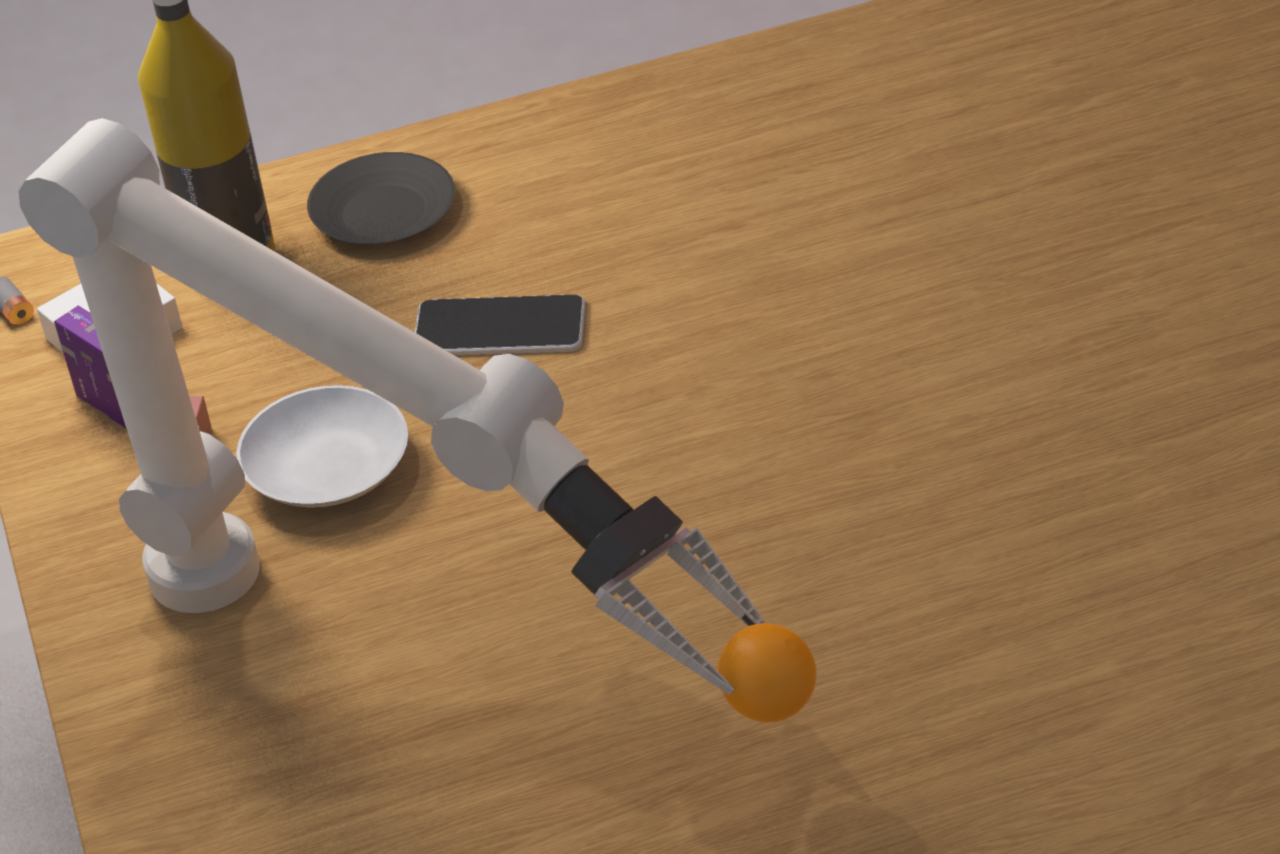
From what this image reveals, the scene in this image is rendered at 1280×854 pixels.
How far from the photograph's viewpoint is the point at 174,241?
1.944m

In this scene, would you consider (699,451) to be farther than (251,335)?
No

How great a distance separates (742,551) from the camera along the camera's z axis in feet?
7.243

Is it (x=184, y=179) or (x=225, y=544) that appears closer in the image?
(x=225, y=544)

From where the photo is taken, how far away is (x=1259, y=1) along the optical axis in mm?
2734

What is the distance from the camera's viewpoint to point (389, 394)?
1.974m

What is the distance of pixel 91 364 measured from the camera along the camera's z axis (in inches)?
92.69

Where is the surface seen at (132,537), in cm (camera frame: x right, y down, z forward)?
(-43.7, 9.5, 227.7)

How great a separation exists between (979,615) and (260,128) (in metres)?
1.980

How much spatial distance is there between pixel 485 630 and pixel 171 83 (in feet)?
1.912

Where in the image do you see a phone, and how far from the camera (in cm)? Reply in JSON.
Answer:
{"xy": [503, 324], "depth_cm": 243.5}

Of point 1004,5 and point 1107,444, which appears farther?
point 1004,5

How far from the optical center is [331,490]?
7.531ft

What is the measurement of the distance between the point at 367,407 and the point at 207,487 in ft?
0.781

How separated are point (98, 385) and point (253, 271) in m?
0.471

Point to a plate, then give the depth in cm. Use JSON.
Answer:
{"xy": [380, 197], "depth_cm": 259.8}

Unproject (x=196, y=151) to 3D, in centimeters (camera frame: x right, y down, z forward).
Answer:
(-40.1, -24.9, 238.9)

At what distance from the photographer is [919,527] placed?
7.258 feet

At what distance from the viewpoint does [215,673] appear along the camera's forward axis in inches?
84.74
